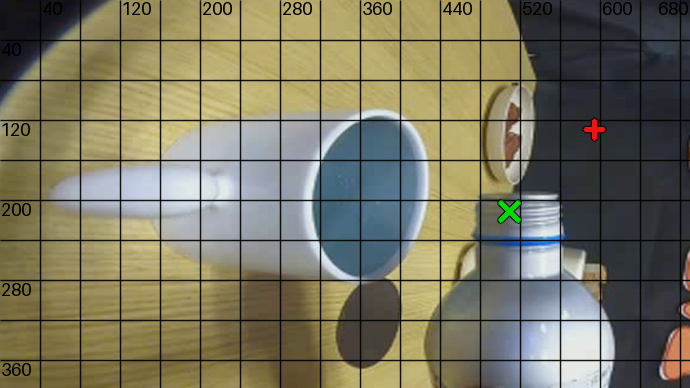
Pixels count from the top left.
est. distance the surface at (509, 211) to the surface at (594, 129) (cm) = 63.3
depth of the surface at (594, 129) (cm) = 58.4
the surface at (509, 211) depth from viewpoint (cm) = 10.2
